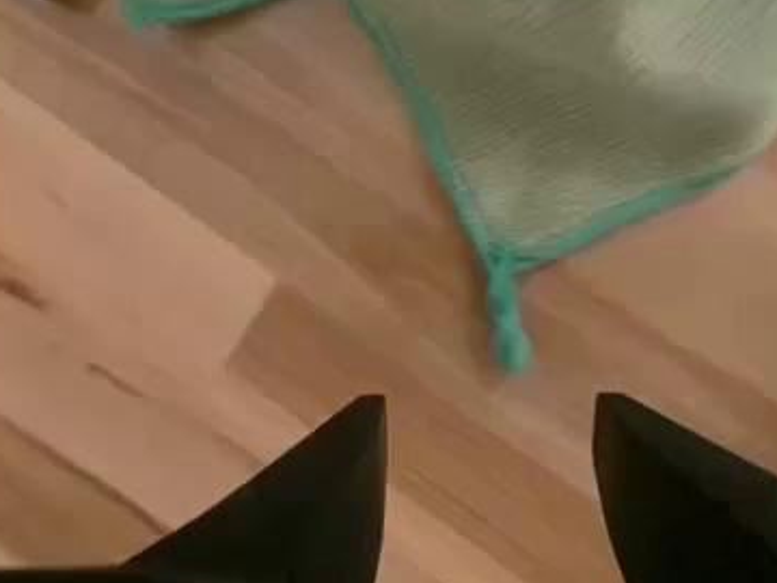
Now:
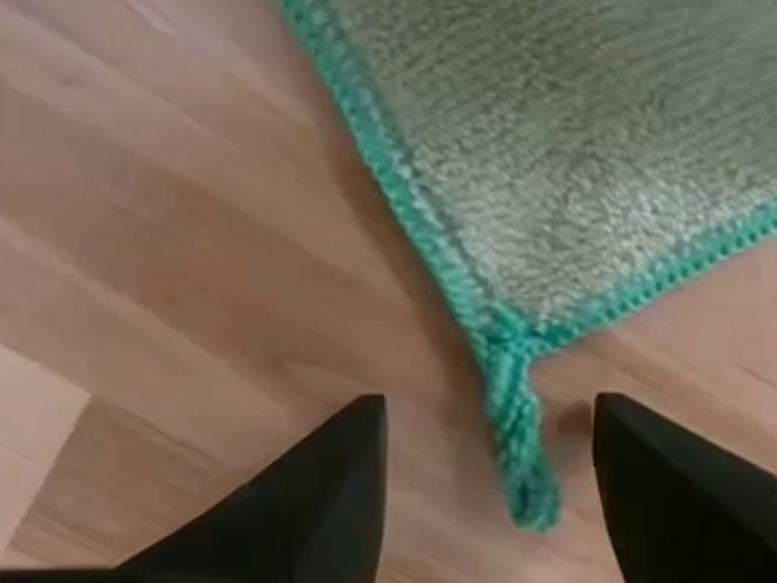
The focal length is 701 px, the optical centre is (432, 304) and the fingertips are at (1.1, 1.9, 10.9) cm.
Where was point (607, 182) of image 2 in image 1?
[559, 174]
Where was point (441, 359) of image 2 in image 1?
[465, 271]
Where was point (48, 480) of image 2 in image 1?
[252, 329]
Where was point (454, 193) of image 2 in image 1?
[476, 175]
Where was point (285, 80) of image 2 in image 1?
[396, 122]
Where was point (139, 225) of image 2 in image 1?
[314, 189]
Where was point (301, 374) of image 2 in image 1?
[394, 278]
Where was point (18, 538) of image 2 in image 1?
[231, 362]
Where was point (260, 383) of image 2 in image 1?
[370, 282]
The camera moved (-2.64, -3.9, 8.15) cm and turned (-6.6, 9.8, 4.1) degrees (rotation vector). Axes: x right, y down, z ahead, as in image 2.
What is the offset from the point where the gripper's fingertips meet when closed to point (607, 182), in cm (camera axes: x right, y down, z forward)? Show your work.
Same point in image 1: (559, 174)
Lens distortion: small
Without the rotation = (559, 174) rotated by (6.6, -9.8, -4.1) degrees = (427, 86)
Parallax in x = 427 - 607 = -180 px
Pixels from centre = 427 - 432 = -5 px
Depth = (focal length × move right - pixels from centre × move ahead) / parallax = (701 × (-2.64) - (-5) × 8.15) / (-180) = (-1850.64 - (-40.75)) / (-180) = -1809.89 / (-180) = 10.1 cm
Right of the camera = (x - centre x) × depth / focal length = (607 - 432) × 10.1 / 701 = 2.5 cm
Down from the camera = (y - centre y) × depth / focal length = (182 - 304) × 10.1 / 701 = -1.8 cm
From the fingertips = (right, down, depth) - fingertips = (2.5, -1.8, 10.1) - (1.1, 1.9, 10.9) = (1.4, -3.7, -0.8) cm
If I closed now, would that point be between the fingertips? no
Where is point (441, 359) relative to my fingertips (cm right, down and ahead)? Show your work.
Same point in image 1: (465, 271)
Lens distortion: small
Without the rotation = (465, 271) rotated by (6.6, -9.8, -4.1) degrees = (339, 191)
Parallax in y = 191 - 359 = -168 px
Pixels from centre = 191 - 304 = -113 px
Depth = (focal length × move down - pixels from centre × move ahead) / parallax = (701 × (-3.9) - (-113) × 8.15) / (-168) = (-2733.9 - (-920.95)) / (-168) = -1812.95 / (-168) = 10.8 cm
Right of the camera = (x - centre x) × depth / focal length = (441 - 432) × 10.8 / 701 = 0.1 cm
Down from the camera = (y - centre y) × depth / focal length = (359 - 304) × 10.8 / 701 = 0.8 cm
From the fingertips = (right, down, depth) - fingertips = (0.1, 0.8, 10.8) - (1.1, 1.9, 10.9) = (-1.0, -1.1, -0.1) cm
If I closed now, would that point be between the fingertips? yes
